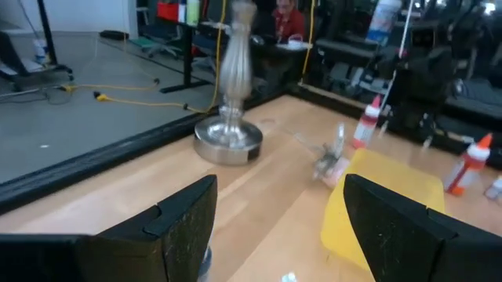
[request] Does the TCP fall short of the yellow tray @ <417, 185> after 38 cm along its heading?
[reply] no
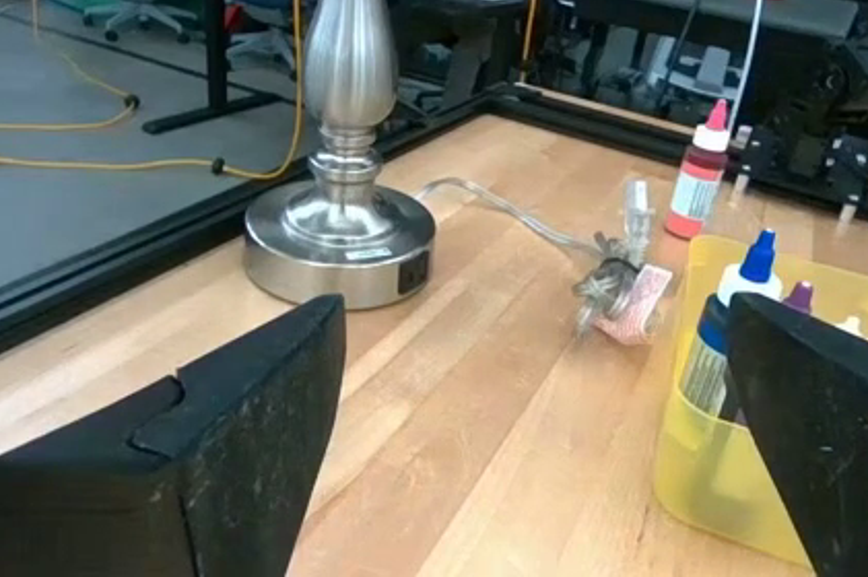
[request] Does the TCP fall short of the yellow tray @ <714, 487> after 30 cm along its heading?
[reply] no
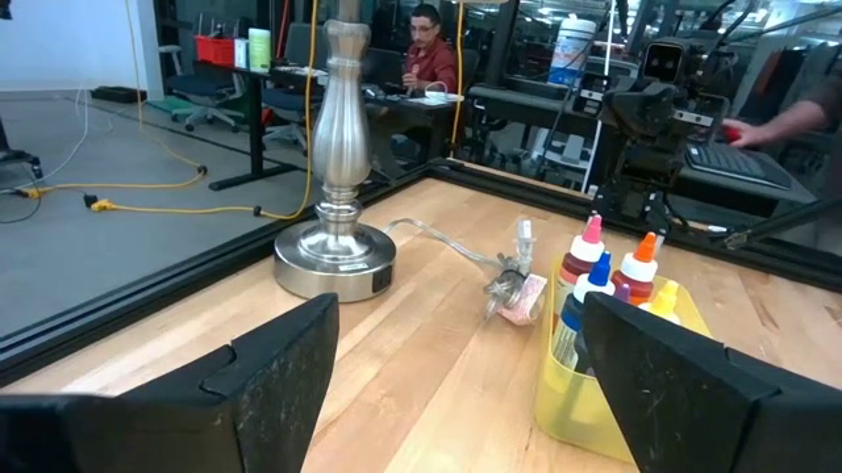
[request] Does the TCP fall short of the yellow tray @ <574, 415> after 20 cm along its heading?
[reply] no
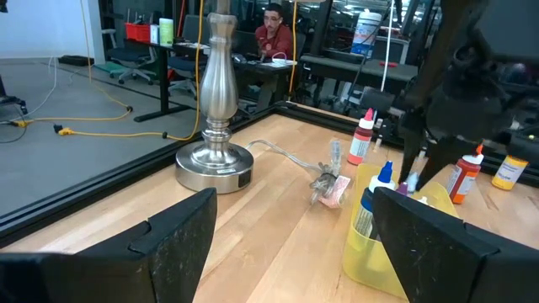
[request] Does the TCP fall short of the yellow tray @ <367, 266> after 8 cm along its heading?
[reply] yes
